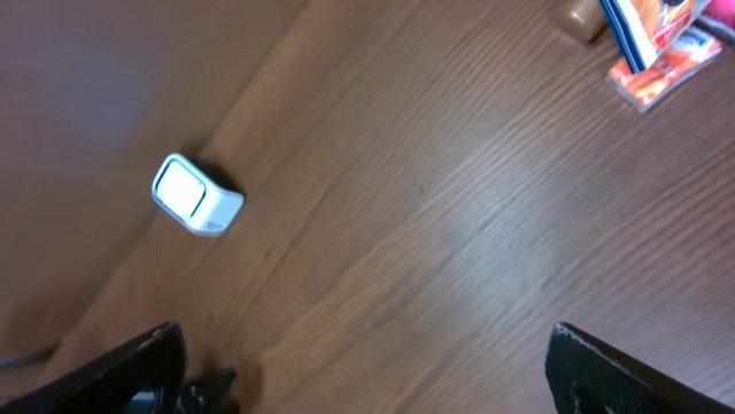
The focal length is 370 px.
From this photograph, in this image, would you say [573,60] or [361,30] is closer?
[573,60]

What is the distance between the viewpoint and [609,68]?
1.308 ft

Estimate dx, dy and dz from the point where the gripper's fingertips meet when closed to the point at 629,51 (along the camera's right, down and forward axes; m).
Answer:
(0.241, -0.175, 0.239)

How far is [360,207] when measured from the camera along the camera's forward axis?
53.5cm

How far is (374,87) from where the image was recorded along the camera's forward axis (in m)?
0.532

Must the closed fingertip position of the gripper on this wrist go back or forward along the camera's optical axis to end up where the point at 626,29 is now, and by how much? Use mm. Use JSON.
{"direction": "forward", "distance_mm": 232}

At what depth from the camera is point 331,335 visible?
0.546m

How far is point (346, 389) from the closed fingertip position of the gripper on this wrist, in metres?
0.491

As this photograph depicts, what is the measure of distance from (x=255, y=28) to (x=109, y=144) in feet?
0.965

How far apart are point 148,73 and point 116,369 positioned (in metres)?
0.576

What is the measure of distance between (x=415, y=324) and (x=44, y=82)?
56.3 cm

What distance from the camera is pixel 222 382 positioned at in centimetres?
54.0

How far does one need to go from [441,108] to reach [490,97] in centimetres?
6.2

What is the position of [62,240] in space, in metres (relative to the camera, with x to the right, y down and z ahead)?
(-0.556, 0.065, 0.680)

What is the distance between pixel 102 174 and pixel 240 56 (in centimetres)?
30.4

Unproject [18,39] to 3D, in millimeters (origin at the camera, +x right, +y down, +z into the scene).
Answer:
(-390, -187, 418)

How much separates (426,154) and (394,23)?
0.643 ft

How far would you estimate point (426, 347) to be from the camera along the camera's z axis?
0.478 m

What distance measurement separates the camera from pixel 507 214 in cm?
44.1

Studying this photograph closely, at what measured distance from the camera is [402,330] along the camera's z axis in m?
0.495

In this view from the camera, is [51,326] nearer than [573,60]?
No

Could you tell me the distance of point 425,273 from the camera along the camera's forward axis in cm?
48.5

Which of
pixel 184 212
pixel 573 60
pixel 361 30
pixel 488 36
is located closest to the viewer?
pixel 573 60

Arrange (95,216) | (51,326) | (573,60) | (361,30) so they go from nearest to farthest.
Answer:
1. (573,60)
2. (361,30)
3. (95,216)
4. (51,326)

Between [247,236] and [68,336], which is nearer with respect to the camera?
[247,236]

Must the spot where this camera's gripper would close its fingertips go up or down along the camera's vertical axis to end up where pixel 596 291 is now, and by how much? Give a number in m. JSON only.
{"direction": "down", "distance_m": 0.057}

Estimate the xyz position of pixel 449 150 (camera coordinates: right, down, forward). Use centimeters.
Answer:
(10.9, -7.1, 47.7)
